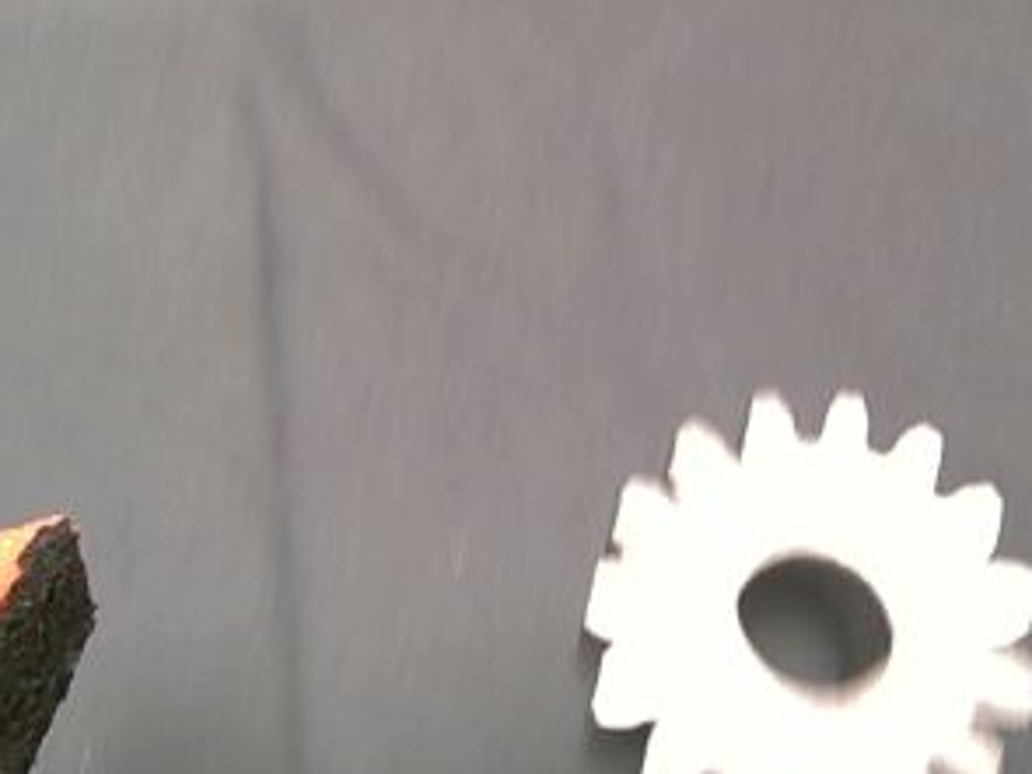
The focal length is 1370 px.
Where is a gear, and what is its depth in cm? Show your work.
Location: (816, 754)
Edge pixels: (599, 640), (1023, 640)
Apparent size = 1023 - 599 = 424 px
Physical size ≈ 4.5 cm
Depth = focal length × physical size / apparent size = 1370 × 4.5 / 424 = 14.5 cm
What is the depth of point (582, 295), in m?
0.170
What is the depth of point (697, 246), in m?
0.173
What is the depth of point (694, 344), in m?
0.168
